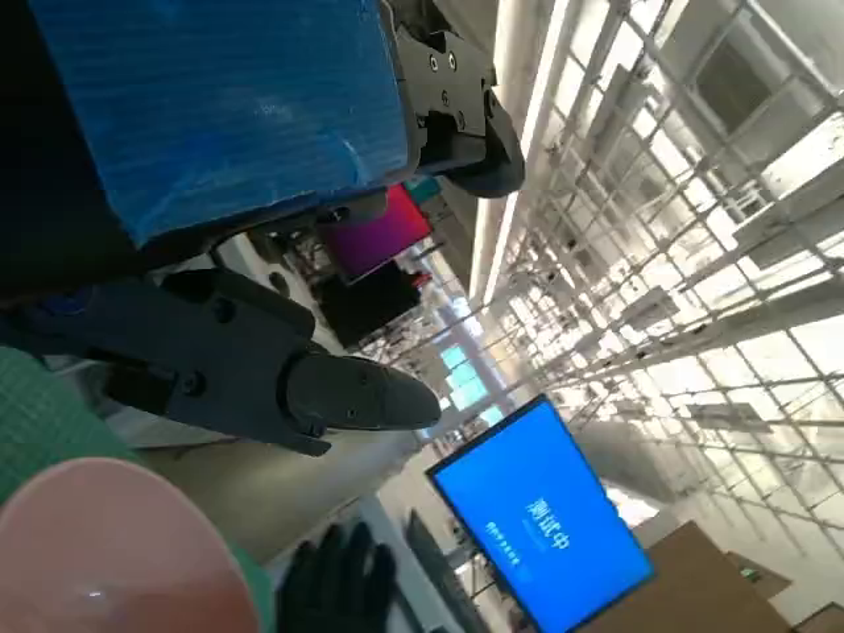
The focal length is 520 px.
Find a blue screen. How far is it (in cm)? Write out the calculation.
Pixel: (541, 529)
Endpoints: (487, 559), (600, 484)
Size in the image = sqrt((600 - 487)^2 + (559 - 484)^2) = 136 px
Physical size: about 30.8 cm
Distance = focal length * physical size / size in the image = 520 * 30.8 / 136 = 117.8 cm
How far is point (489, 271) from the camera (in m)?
5.729
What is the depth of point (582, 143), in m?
4.238
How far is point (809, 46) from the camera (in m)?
2.179
